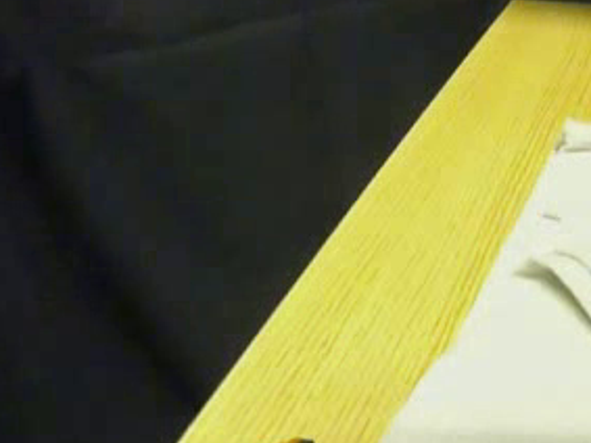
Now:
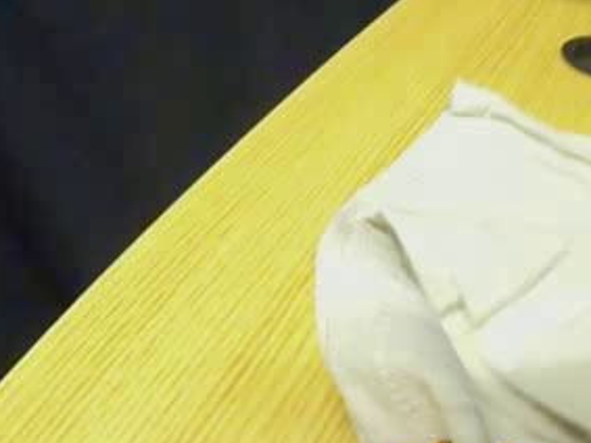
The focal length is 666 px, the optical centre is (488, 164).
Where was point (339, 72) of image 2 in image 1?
[438, 119]
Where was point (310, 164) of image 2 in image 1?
[437, 205]
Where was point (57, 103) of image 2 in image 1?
[139, 175]
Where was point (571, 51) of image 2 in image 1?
out of view
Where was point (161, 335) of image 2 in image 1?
[338, 374]
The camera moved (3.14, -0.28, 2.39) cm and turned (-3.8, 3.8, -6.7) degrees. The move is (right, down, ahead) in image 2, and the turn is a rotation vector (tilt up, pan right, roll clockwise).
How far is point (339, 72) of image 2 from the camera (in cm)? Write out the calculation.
Same point in image 1: (438, 119)
Lens distortion: too large to triangulate
Depth ≈ 34.1 cm
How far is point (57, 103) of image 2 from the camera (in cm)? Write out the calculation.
Same point in image 1: (139, 175)
Lens distortion: too large to triangulate
Depth ≈ 49.3 cm
